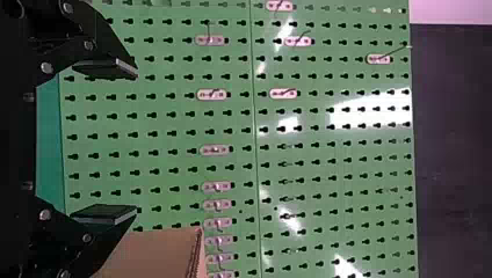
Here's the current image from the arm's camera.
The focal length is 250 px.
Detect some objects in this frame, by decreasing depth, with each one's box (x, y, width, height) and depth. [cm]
- green metal pegboard: [60, 0, 358, 278]; 82.9 cm
- metal pegboard hook: [205, 20, 7, 24]; 78.4 cm

